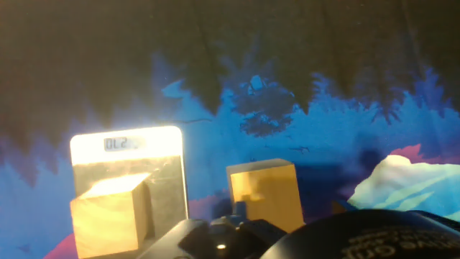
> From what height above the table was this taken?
34.1cm
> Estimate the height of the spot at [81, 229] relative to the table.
6.8cm
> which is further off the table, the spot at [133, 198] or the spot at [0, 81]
the spot at [133, 198]
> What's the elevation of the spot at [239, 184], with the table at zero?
5.8cm
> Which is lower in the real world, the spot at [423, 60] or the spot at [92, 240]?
the spot at [423, 60]
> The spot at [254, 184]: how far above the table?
5.8cm
